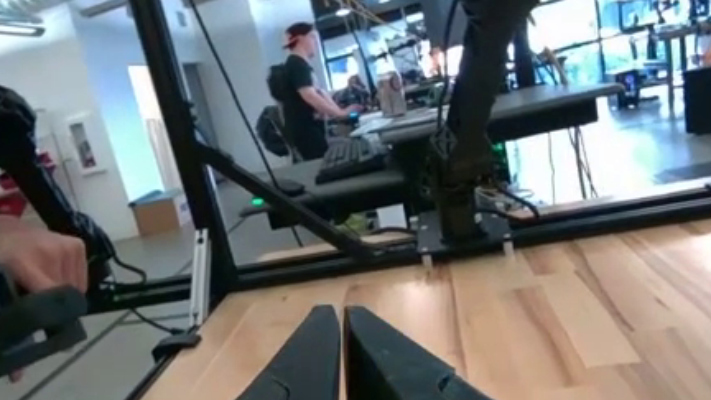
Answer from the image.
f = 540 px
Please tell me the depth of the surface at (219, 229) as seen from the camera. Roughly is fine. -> In camera coordinates, the surface at (219, 229) has a depth of 31 inches.
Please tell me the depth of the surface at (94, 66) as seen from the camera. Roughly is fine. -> In camera coordinates, the surface at (94, 66) has a depth of 195 inches.
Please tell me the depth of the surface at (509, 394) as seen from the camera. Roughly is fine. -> In camera coordinates, the surface at (509, 394) has a depth of 17 inches.
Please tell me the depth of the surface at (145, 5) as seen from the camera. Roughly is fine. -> In camera coordinates, the surface at (145, 5) has a depth of 29 inches.
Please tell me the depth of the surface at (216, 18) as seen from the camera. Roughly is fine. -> In camera coordinates, the surface at (216, 18) has a depth of 198 inches.
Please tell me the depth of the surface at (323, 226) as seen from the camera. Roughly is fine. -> In camera coordinates, the surface at (323, 226) has a depth of 31 inches.
